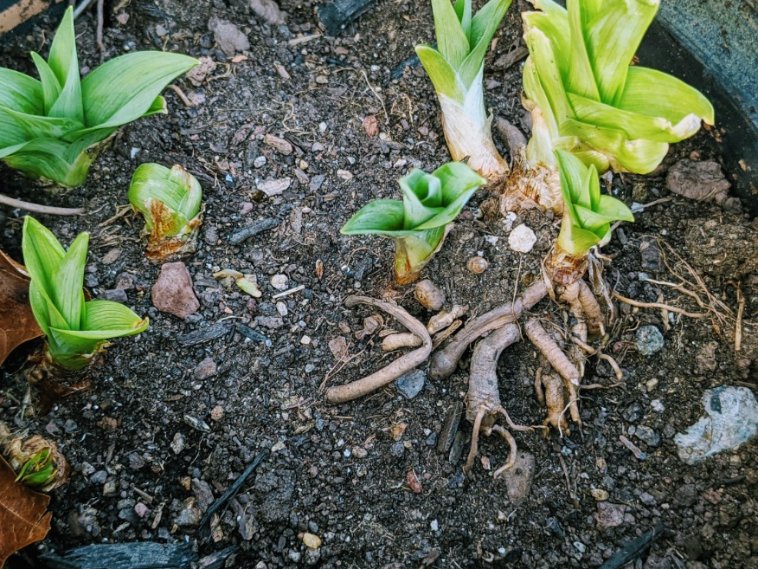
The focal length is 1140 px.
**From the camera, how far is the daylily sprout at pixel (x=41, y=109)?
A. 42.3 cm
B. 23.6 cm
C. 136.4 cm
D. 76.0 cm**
A

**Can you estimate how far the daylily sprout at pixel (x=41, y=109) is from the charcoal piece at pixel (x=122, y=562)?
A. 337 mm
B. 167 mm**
B

